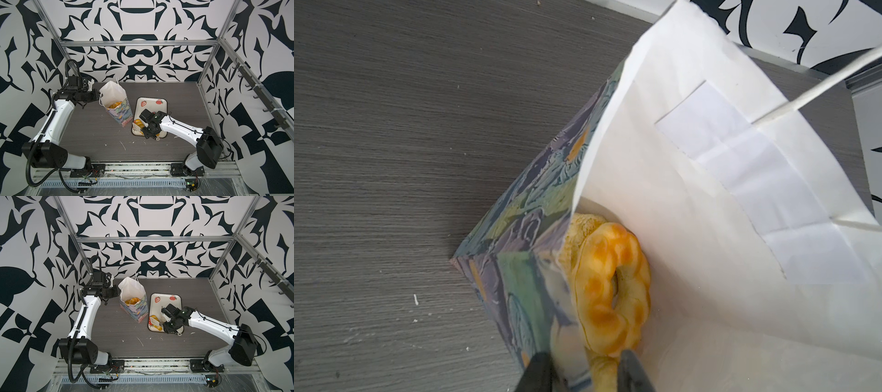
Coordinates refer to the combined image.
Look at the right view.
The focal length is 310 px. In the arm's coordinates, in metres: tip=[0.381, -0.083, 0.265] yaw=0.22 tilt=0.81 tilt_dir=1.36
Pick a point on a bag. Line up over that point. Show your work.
Bag: pixel (724, 217)
Going straight down, the gripper lands at: (573, 372)
Error right in the image: about 0.107 m
Error up in the image: about 0.059 m
Image right, in the arm's axes = (cos(yaw), sin(yaw)) = (cos(0.22), sin(0.22)) = (0.976, 0.218)
Image up, in the arm's axes = (-sin(yaw), cos(yaw)) = (-0.218, 0.976)
Move = error right * image right + error up * image up = 0.107 * (0.976, 0.218) + 0.059 * (-0.218, 0.976) = (0.092, 0.081) m
Goal = tip + move = (0.381, -0.083) + (0.092, 0.081) = (0.473, -0.002) m
Length of the move = sqrt(0.092^2 + 0.081^2) = 0.123 m
Already lined up (within 0.02 m)? 0.123 >= 0.02, so no
